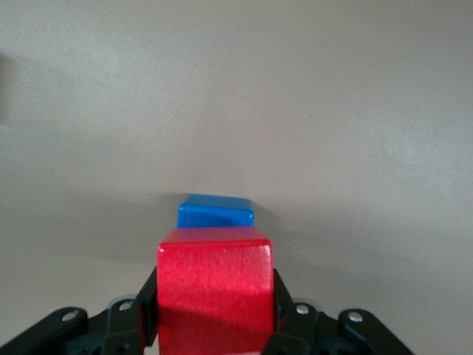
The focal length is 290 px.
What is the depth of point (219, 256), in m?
0.13
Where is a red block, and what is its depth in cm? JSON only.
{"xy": [215, 285], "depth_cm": 13.1}
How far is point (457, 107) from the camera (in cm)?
22.8
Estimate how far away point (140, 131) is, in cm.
22.0
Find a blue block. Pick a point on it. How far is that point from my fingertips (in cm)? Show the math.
Where the fingertips would meet: at (219, 282), depth ≈ 16.4 cm
Blue block: at (215, 212), depth ≈ 18.4 cm
Ahead = object depth - fingertip depth = 18.4 - 16.4 = 2.0 cm
Right of the fingertips ≈ -0.4 cm
Down from the fingertips ≈ -3.8 cm
Distance = sqrt(ahead^2 + right^2 + down^2) = sqrt(2.0^2 + (-0.4)^2 + (-3.8)^2) = 4.3 cm
